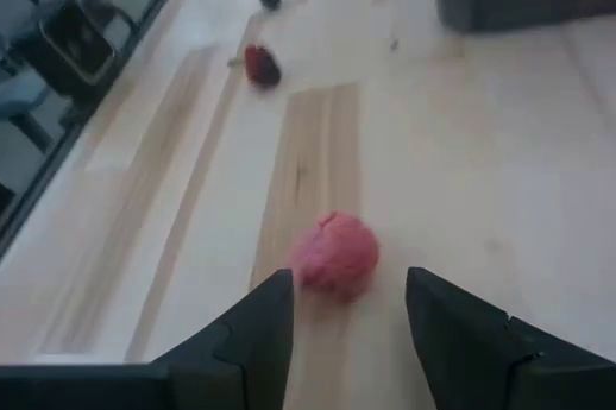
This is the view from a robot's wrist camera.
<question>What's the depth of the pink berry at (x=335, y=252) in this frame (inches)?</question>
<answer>4.5 in or so.</answer>
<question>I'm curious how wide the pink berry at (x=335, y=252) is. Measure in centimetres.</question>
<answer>2.5 cm or so.</answer>
